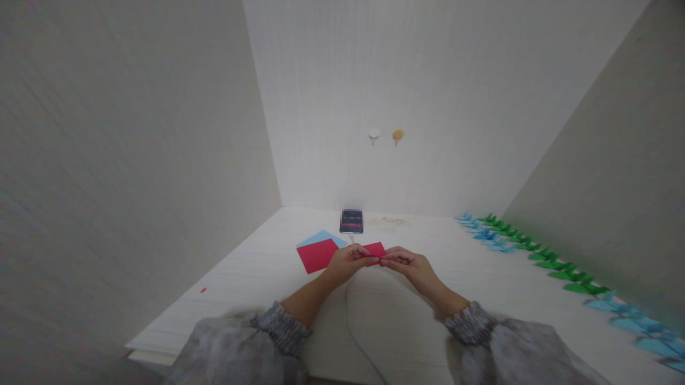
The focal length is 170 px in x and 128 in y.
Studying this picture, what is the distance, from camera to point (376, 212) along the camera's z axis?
0.67 m

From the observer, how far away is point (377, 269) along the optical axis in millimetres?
377

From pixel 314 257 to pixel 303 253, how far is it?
3.4 cm

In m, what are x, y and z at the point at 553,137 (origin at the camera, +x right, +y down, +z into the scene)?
(0.581, -0.196, 0.460)

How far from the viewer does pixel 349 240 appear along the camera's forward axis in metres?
0.49

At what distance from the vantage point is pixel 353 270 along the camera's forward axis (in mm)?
311

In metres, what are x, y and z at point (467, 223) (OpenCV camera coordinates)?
(0.441, 0.153, 0.592)

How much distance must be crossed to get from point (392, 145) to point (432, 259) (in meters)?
0.44

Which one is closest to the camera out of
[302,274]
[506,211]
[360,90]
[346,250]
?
[346,250]

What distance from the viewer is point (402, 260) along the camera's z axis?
1.123ft

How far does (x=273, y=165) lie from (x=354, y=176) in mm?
297

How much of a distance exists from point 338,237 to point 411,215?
1.085 ft

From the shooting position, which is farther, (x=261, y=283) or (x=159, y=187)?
(x=159, y=187)

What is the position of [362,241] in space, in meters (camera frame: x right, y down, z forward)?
(0.056, 0.198, 0.489)

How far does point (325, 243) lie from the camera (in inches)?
18.74

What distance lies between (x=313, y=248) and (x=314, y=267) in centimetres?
7.6

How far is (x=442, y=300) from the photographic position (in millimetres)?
273

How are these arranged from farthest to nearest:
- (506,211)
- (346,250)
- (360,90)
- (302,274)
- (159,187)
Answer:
(506,211)
(159,187)
(360,90)
(302,274)
(346,250)

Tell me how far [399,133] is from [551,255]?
23.19 inches

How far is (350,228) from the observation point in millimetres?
543

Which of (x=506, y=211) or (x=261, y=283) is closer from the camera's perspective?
(x=261, y=283)

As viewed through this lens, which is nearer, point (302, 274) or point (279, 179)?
point (302, 274)

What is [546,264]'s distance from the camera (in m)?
0.43
